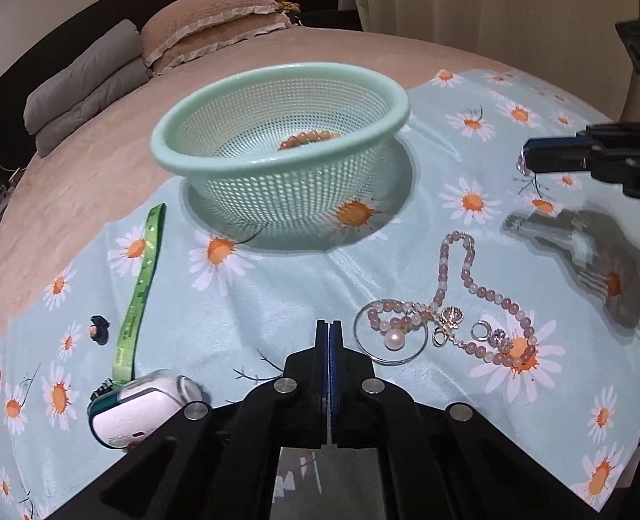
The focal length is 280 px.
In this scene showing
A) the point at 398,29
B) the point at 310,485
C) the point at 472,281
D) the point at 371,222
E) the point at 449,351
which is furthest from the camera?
the point at 398,29

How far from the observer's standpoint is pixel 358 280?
18.1 centimetres

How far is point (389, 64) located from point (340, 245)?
17.78 inches

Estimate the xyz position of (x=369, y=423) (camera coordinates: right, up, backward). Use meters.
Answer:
(0.014, -0.046, -0.070)

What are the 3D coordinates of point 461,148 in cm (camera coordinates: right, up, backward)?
(14.6, 11.5, -25.1)

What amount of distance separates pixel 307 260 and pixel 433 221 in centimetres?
10.1

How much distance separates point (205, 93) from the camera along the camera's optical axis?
0.770 ft

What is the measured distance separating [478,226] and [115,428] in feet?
0.94

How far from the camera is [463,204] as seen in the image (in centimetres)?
21.2

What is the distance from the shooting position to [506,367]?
128 millimetres

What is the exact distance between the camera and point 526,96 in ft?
1.01

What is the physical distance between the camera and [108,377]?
0.15m

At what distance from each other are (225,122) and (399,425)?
1.003ft

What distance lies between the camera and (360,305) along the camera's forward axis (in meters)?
0.17

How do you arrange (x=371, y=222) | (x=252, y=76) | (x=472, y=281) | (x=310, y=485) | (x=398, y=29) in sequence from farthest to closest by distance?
1. (x=398, y=29)
2. (x=252, y=76)
3. (x=371, y=222)
4. (x=472, y=281)
5. (x=310, y=485)

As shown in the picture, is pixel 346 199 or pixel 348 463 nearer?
pixel 348 463

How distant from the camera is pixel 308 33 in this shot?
2.598ft

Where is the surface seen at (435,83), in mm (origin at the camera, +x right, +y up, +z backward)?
(175, 270, -349)

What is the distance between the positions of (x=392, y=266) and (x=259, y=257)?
9.0cm

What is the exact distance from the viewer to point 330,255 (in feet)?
0.63

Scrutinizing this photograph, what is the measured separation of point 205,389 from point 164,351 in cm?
4.0

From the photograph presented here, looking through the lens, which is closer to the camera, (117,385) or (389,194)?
(117,385)

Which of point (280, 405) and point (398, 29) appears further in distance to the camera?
point (398, 29)
